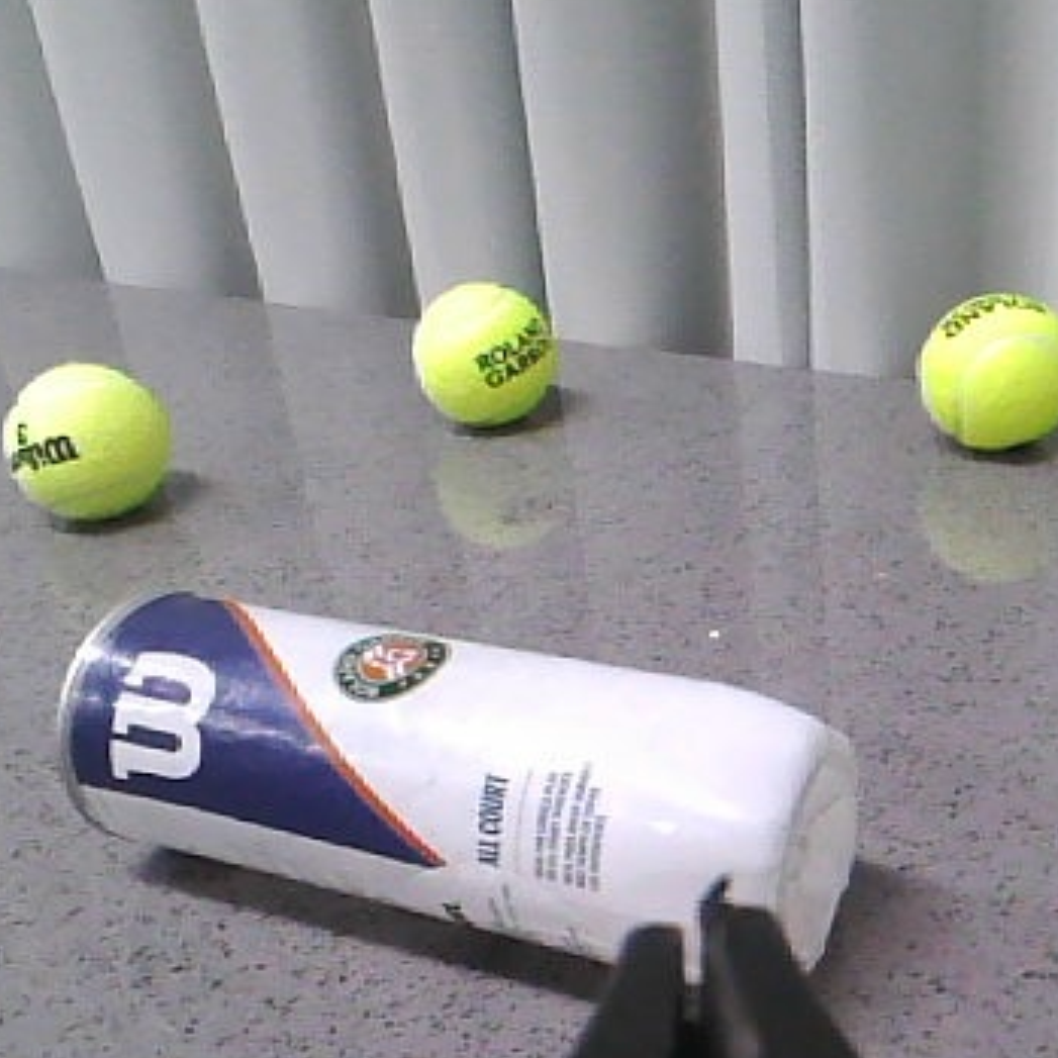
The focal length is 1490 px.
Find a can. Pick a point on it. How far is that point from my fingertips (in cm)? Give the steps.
Where the fingertips would meet: at (713, 1029), depth ≈ 11.7 cm
Can: at (547, 798), depth ≈ 33.8 cm
Forward = object depth - fingertip depth = 33.8 - 11.7 = 22.1 cm
Right of the fingertips ≈ -3.2 cm
Down from the fingertips ≈ 0.9 cm
Total distance = √(forward² + right² + down²) = √(22.1² + (-3.2)² + 0.9²) = 22.3 cm
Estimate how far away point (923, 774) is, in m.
0.448
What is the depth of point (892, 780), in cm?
44.6
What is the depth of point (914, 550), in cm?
57.8
